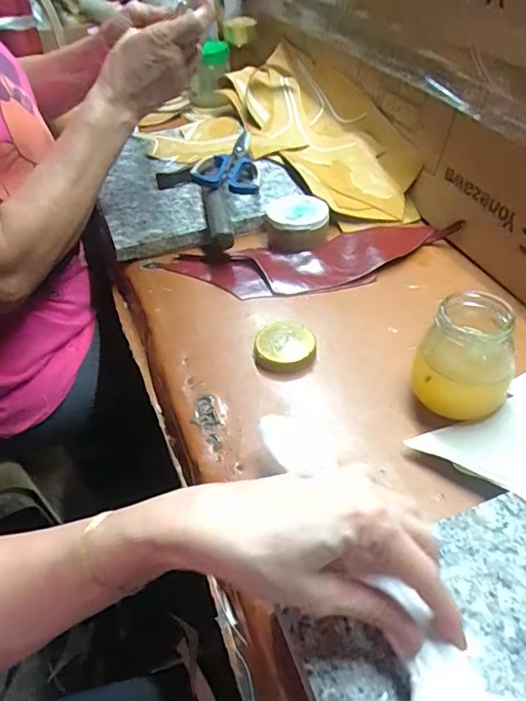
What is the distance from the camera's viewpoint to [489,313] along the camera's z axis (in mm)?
372

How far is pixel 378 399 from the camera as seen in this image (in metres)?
0.418

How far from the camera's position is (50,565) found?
0.256 metres

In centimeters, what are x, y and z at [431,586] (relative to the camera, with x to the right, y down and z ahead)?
(8.0, 11.2, 24.1)

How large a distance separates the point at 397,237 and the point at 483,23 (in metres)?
0.204

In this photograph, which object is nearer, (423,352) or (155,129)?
(423,352)

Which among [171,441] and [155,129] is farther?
[155,129]

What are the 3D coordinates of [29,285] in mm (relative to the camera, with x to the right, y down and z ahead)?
(-212, -59, 459)

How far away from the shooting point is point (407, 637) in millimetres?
250

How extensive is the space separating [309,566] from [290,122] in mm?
695

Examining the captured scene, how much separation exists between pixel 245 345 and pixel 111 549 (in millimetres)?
244

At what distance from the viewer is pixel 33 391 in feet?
1.827

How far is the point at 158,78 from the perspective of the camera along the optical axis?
1.526 feet

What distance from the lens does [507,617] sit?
279mm

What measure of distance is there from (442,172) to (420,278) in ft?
0.418

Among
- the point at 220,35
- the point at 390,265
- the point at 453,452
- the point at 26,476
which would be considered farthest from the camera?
the point at 220,35

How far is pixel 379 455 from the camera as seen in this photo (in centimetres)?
38.3

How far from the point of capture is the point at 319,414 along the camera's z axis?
16.07 inches

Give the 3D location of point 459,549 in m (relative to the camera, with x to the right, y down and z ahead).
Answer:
(0.119, 0.121, 0.308)

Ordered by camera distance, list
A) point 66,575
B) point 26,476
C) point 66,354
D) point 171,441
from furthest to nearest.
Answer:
point 26,476 → point 66,354 → point 171,441 → point 66,575

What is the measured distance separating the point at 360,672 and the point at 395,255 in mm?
394

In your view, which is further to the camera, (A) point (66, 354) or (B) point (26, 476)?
(B) point (26, 476)

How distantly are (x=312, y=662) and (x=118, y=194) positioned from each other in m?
0.553
